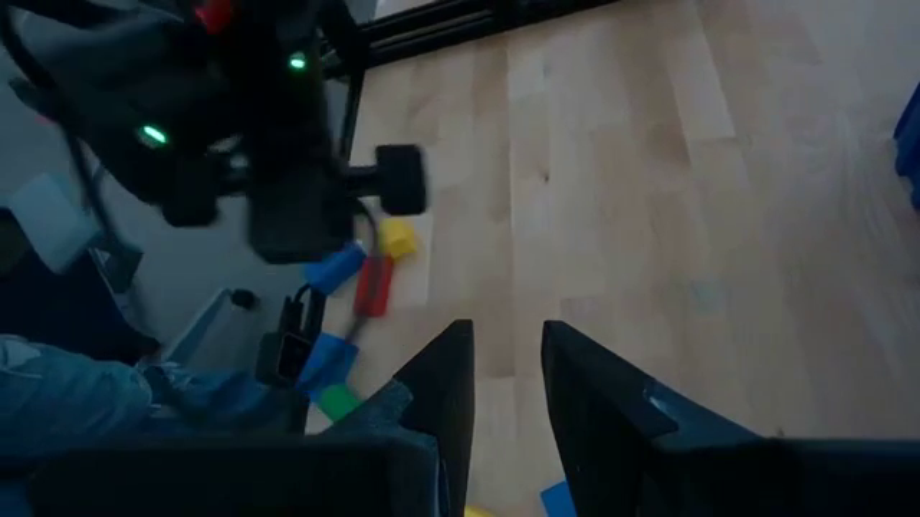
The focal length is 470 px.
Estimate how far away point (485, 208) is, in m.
0.479
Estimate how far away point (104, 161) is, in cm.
22.3
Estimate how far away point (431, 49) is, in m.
0.618
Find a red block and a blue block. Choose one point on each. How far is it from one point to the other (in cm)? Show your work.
Red block: at (368, 308), depth ≈ 46.6 cm
Blue block: at (334, 354), depth ≈ 43.0 cm
Gap across the image ≈ 4.6 cm
Depth gap = 46.6 − 43.0 = 3.6 cm
Straight-line distance = √(gap across the image² + depth gap²) = √(4.6² + 3.6²) = 5.8 cm
